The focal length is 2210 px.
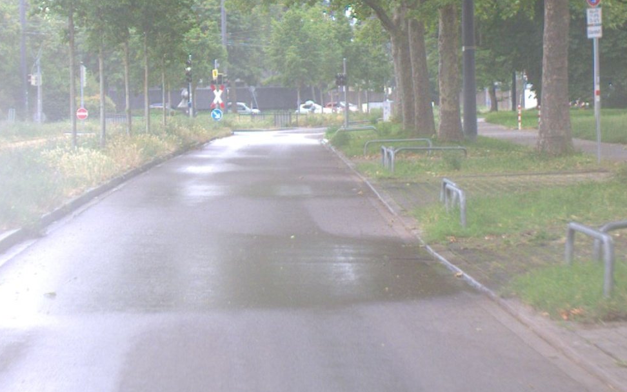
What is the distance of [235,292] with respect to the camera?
691 inches

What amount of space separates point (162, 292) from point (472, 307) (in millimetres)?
2399

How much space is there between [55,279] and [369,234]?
24.0 feet

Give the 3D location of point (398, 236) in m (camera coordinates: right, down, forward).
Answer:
(0.95, 0.44, 24.91)

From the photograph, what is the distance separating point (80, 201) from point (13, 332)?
42.9 feet

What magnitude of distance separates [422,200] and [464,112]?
2328 centimetres

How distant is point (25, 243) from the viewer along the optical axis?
71.3 ft

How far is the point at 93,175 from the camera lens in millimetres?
31886

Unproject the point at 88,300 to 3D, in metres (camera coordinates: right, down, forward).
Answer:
(-1.67, 0.77, 16.44)

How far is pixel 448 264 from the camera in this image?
20776 millimetres

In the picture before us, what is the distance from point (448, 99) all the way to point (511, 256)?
4356 centimetres

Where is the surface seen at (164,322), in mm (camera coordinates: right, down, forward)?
(-1014, 857, 15113)

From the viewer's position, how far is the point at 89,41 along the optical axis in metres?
40.8

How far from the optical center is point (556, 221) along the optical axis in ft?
81.3

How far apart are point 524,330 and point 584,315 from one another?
410 mm

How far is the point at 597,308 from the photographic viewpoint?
15.1 m

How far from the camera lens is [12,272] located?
18.9 m

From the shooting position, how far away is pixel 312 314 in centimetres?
1572
